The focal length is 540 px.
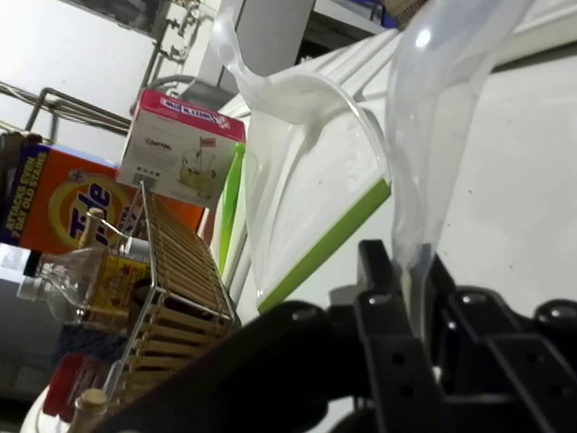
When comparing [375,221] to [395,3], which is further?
[395,3]

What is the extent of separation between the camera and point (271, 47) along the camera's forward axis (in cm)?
204.9

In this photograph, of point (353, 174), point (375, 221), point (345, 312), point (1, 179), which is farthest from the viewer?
point (1, 179)

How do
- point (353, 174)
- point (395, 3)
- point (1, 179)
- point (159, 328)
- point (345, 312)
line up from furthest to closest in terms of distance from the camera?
point (395, 3)
point (1, 179)
point (159, 328)
point (353, 174)
point (345, 312)

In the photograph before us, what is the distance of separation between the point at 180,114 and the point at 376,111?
37.2 centimetres

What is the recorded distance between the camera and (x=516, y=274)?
232 mm

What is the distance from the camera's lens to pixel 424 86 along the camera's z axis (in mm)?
147

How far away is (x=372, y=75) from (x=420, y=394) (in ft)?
1.534

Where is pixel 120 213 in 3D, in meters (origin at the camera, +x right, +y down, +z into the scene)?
(-0.254, -0.004, 0.823)

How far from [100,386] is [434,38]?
19.58 inches

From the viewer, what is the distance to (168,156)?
2.379ft

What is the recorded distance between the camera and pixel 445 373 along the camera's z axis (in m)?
0.130

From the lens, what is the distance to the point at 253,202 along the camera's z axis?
58.1 centimetres

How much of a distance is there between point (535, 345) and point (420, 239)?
0.190 feet

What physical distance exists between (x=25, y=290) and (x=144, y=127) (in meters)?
0.243

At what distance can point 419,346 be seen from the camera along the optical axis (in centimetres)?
10.2

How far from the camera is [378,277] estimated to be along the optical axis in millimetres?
142

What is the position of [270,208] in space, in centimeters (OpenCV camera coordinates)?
(-1.9, -0.8, 55.4)

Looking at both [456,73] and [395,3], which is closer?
[456,73]

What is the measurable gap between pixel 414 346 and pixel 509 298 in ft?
0.489

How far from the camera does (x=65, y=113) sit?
2.144m

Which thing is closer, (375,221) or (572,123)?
(572,123)

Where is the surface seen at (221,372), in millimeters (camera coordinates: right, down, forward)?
(-12, 29, 100)
